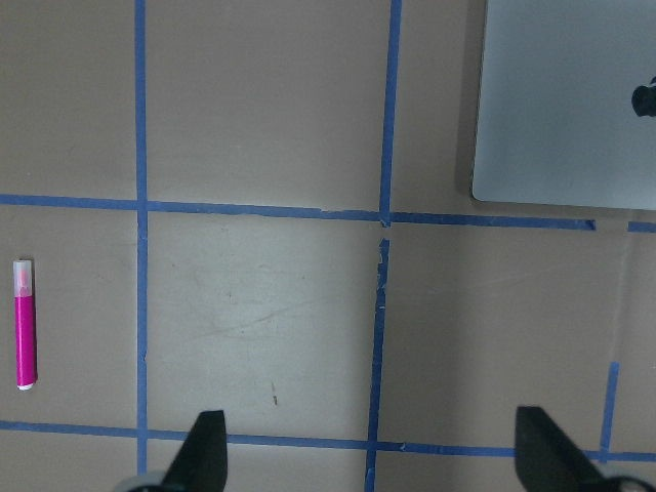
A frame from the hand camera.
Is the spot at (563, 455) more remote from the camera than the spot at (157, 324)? No
